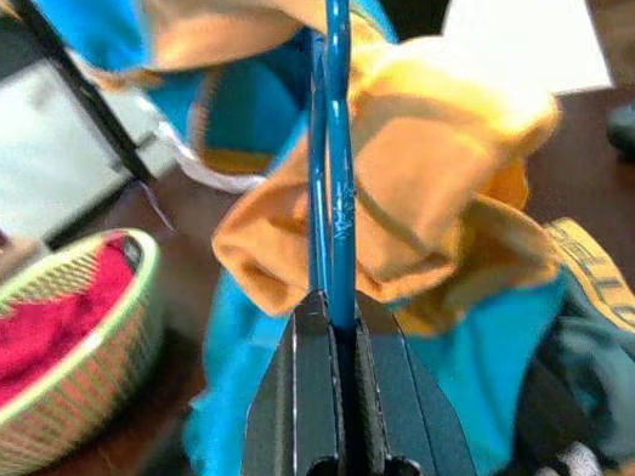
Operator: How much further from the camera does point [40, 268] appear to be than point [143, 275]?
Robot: 13.4 cm.
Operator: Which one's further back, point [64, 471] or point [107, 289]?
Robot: Point [107, 289].
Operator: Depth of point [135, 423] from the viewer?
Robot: 41.7 cm.
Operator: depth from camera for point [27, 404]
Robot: 34.9 cm.
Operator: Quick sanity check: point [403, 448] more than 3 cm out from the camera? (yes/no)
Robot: Yes.
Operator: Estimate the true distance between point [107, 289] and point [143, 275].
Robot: 7.5 cm.
